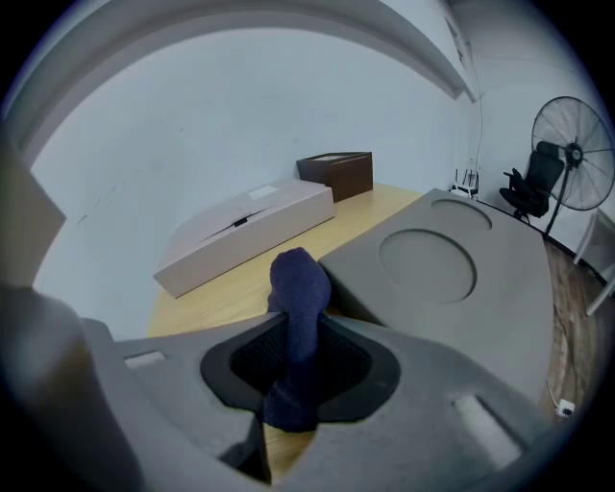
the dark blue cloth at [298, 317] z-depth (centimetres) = 9.6
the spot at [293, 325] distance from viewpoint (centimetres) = 9.4
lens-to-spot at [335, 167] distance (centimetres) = 28.1
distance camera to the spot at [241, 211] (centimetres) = 23.7
